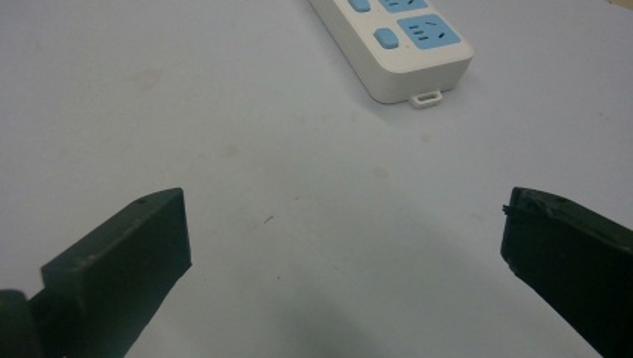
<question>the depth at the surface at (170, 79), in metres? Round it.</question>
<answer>0.22 m.</answer>
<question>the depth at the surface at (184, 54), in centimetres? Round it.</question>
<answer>24 cm.</answer>
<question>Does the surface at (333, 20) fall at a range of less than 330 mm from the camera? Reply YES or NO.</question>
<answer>YES.</answer>
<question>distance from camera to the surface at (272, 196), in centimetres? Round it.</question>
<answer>18 cm.</answer>
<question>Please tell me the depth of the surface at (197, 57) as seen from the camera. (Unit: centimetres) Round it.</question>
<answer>24 cm.</answer>
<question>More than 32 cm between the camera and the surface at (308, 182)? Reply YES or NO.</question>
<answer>NO.</answer>
